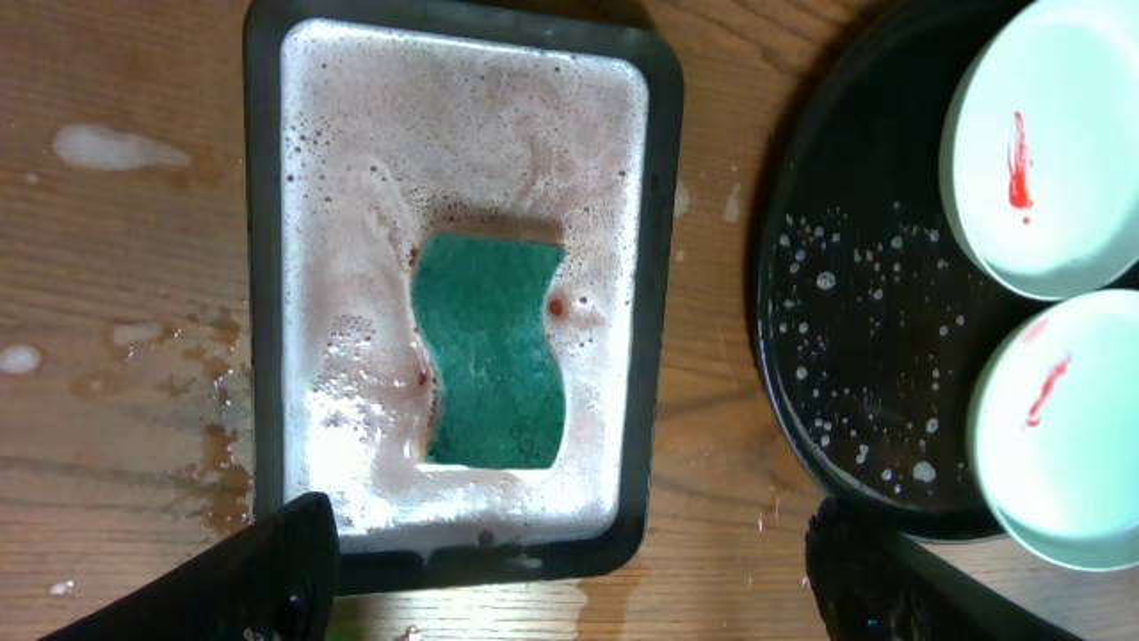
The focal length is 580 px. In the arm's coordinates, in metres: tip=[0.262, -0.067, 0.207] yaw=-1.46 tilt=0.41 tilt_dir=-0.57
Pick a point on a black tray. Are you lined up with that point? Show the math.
Black tray: at (460, 567)
Where the gripper would land: (470, 338)
Error right in the image ≈ -0.007 m
Error up in the image ≈ -0.122 m
Image right, in the arm's axes = (cos(yaw), sin(yaw)) = (cos(-1.46), sin(-1.46)) = (0.111, -0.994)
Image up, in the arm's axes = (-sin(yaw), cos(yaw)) = (0.994, 0.111)
Move = error right · image right + error up · image up = -0.007 · (0.111, -0.994) + (-0.122) · (0.994, 0.111) = (-0.122, -0.007) m
Target = tip + move = (0.262, -0.067) + (-0.122, -0.007) = (0.140, -0.074) m
Distance to move = √((-0.122)² + (-0.007)²) = 0.122 m
Lined up (within 0.02 m)? 0.122 ≥ 0.02, so no
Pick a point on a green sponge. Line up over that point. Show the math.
Green sponge: at (481, 285)
Where the gripper would land: (470, 338)
Error right in the image ≈ 0.006 m
Error up in the image ≈ 0.025 m
Image right, in the arm's axes = (cos(yaw), sin(yaw)) = (cos(-1.46), sin(-1.46)) = (0.111, -0.994)
Image up, in the arm's axes = (-sin(yaw), cos(yaw)) = (0.994, 0.111)
Move = error right · image right + error up · image up = 0.006 · (0.111, -0.994) + 0.025 · (0.994, 0.111) = (0.026, -0.003) m
Target = tip + move = (0.262, -0.067) + (0.026, -0.003) = (0.288, -0.070) m
Distance to move = √(0.026² + (-0.003)²) = 0.026 m
Lined up before the move (within 0.02 m)? 0.026 ≥ 0.02, so no
